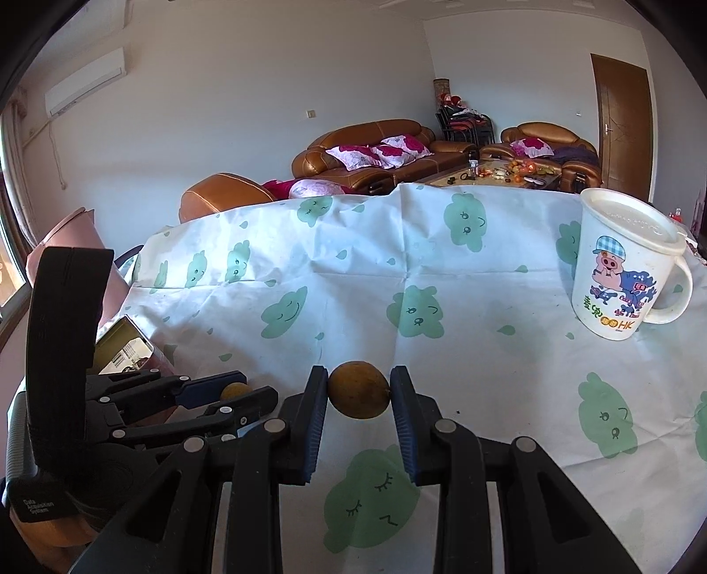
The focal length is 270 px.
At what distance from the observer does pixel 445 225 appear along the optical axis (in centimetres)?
25.6

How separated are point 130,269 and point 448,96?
4480 mm

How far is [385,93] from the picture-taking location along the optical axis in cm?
276.9

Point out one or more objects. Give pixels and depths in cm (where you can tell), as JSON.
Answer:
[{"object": "white lidded cartoon mug", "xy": [619, 265]}, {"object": "white tablecloth", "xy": [354, 287], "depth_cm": 25.4}]

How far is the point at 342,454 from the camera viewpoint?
134 mm

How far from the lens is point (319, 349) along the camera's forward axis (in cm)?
20.4

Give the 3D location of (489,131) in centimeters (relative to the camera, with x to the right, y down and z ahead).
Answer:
(197.2, -256.3, 306.0)

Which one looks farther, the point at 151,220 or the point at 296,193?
the point at 151,220

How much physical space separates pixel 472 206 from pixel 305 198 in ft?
0.68

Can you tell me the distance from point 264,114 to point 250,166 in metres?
0.56

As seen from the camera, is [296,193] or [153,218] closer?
[296,193]

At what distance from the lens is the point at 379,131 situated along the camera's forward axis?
2657mm

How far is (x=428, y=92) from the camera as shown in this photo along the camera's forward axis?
10.432ft

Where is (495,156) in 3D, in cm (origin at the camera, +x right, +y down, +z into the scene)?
(164.6, -175.2, 257.3)

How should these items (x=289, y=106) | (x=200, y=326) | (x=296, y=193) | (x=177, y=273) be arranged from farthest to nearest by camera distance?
(x=289, y=106) > (x=296, y=193) > (x=177, y=273) > (x=200, y=326)

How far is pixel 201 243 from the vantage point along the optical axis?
1.232 feet

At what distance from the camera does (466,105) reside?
3141mm

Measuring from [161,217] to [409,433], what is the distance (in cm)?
259.2
